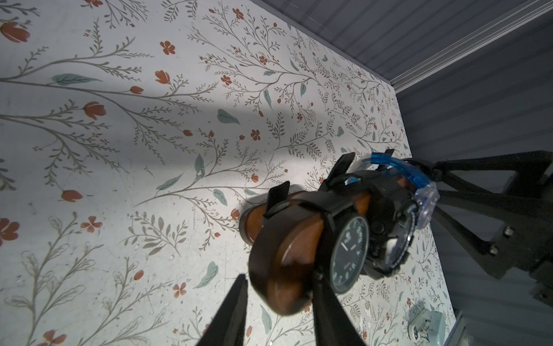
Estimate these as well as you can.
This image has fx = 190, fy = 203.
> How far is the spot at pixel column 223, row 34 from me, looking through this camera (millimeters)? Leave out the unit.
283
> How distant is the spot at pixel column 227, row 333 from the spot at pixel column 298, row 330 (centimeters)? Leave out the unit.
24.0
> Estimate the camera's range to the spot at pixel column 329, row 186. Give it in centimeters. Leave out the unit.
13.8
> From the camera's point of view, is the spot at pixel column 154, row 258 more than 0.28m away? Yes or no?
No.
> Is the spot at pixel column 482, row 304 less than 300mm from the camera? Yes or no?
No.
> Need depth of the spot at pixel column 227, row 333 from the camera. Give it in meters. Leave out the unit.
0.061
